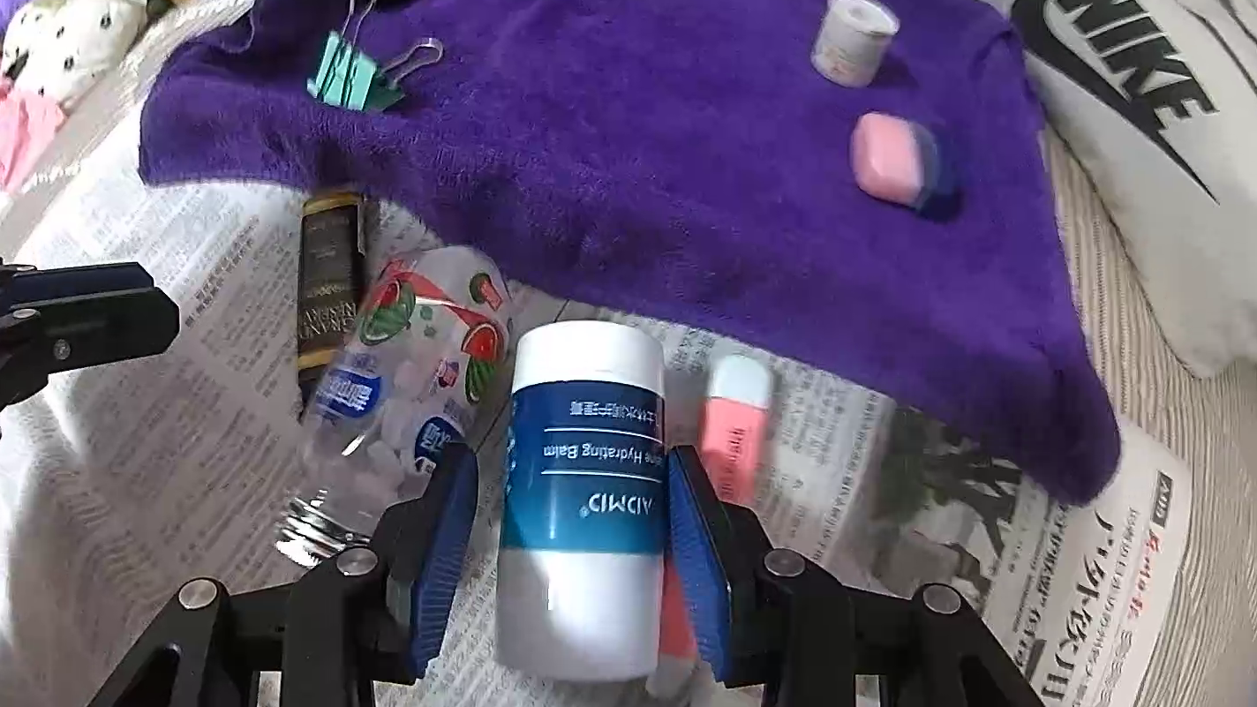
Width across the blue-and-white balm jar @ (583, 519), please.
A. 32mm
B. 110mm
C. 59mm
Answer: A
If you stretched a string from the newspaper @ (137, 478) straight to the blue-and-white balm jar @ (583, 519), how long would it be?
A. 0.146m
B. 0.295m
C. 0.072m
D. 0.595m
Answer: A
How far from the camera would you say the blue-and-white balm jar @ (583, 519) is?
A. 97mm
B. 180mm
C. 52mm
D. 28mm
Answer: A
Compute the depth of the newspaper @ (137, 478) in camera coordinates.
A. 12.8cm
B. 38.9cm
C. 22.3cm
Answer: A
